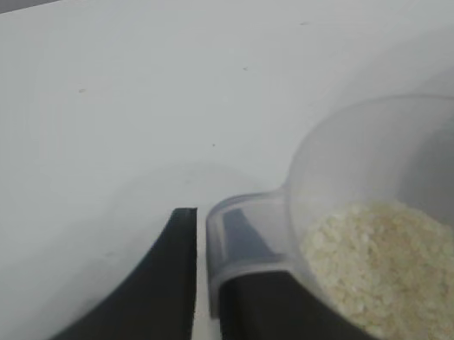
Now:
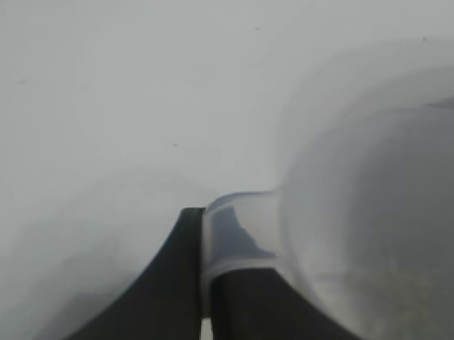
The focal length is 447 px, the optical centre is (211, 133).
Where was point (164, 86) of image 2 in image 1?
[209, 86]
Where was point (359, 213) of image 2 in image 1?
[403, 206]
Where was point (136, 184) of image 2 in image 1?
[179, 181]
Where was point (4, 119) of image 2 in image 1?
[67, 125]
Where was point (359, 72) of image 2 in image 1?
[413, 58]
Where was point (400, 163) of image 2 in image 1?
[453, 154]
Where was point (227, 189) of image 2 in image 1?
[265, 184]
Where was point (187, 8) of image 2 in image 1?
[235, 7]
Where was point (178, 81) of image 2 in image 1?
[223, 80]
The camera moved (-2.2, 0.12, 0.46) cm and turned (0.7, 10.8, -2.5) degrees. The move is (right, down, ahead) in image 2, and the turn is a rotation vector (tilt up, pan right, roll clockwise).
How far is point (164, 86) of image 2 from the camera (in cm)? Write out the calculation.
Same point in image 1: (209, 86)
Lens distortion: small
Without the rotation = (209, 86) rotated by (-0.7, -10.8, 2.5) degrees = (126, 89)
Shift in x = 126 - 164 = -38 px
Pixels from centre = 126 - 211 = -85 px
Depth = (focal length * move right - pixels from centre * move ahead) / shift = (447 * (-2.2) - (-85) * 0.46) / (-38) = (-983.4 - (-39.1)) / (-38) = -944.3 / (-38) = 24.8 cm
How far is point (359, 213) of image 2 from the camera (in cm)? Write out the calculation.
Same point in image 1: (403, 206)
Lens distortion: small
Without the rotation = (403, 206) rotated by (-0.7, -10.8, 2.5) degrees = (307, 213)
Shift in x = 307 - 359 = -52 px
Pixels from centre = 307 - 211 = 96 px
Depth = (focal length * move right - pixels from centre * move ahead) / shift = (447 * (-2.2) - 96 * 0.46) / (-52) = (-983.4 - 44.16) / (-52) = -1027.56 / (-52) = 19.8 cm
